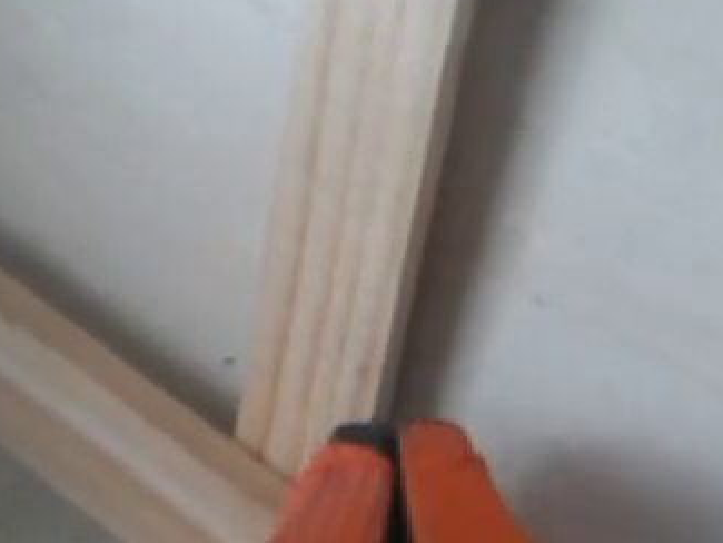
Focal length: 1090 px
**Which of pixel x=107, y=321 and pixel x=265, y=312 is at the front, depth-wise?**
pixel x=265, y=312

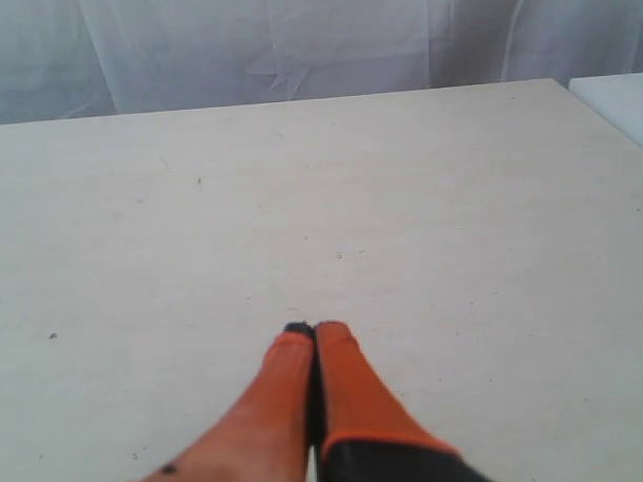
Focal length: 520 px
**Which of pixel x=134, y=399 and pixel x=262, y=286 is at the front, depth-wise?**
pixel x=134, y=399

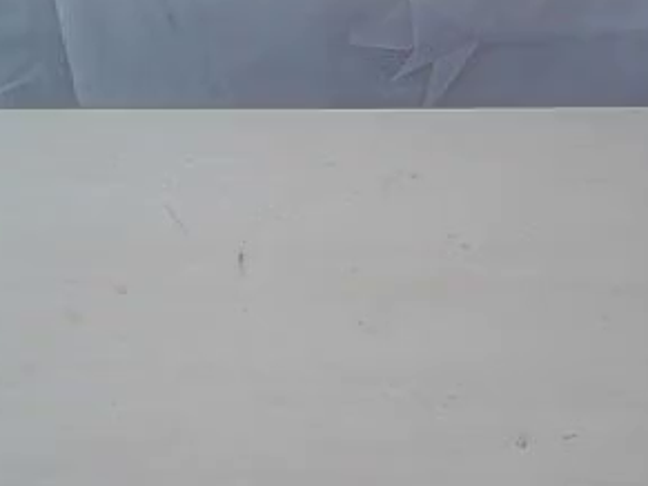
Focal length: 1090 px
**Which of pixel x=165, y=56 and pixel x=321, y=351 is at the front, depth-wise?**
pixel x=321, y=351

